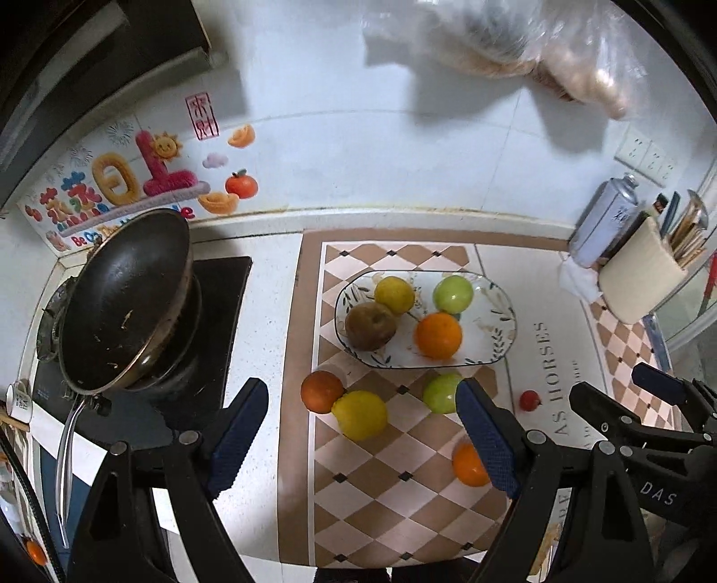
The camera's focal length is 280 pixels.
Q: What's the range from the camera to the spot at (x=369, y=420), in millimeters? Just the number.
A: 288
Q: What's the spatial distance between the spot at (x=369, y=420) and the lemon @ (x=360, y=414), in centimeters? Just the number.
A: 1.3
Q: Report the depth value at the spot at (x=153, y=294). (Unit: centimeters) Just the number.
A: 36.9
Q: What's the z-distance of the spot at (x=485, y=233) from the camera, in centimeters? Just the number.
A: 50.8
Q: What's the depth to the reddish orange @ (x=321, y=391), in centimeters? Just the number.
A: 31.0
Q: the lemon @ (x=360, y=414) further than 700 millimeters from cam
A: No.
